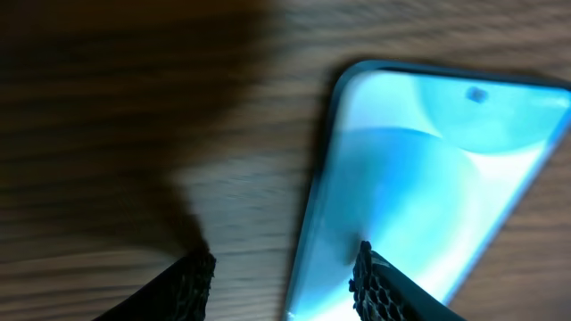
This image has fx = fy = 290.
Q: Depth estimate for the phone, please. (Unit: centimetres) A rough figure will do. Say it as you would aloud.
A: eight centimetres
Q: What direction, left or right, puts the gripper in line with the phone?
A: right
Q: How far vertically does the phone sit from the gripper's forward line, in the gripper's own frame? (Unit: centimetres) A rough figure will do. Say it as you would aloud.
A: up: four centimetres
